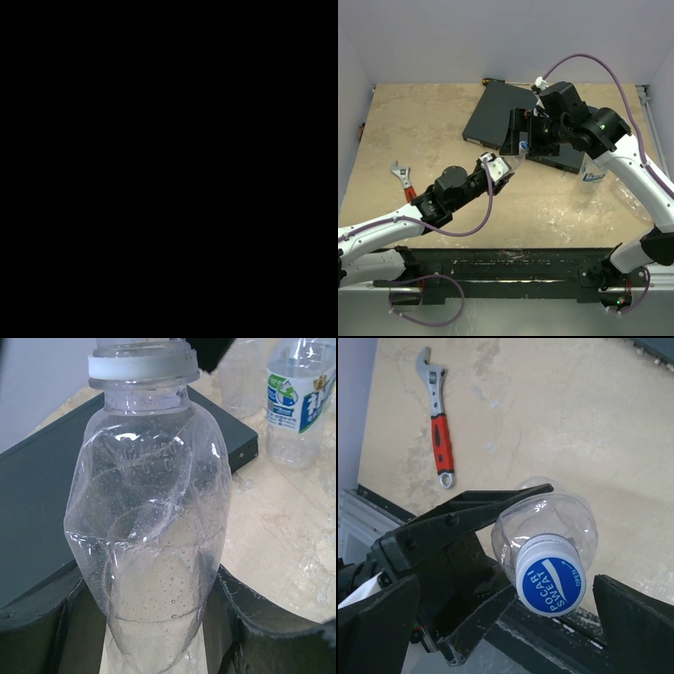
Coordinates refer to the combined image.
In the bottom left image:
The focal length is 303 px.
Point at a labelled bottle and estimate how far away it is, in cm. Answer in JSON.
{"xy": [298, 401], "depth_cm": 31.8}
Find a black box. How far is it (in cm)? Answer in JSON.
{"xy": [10, 528], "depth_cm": 41.9}
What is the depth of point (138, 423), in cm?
8.3
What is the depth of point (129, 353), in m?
0.078
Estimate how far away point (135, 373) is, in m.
0.077
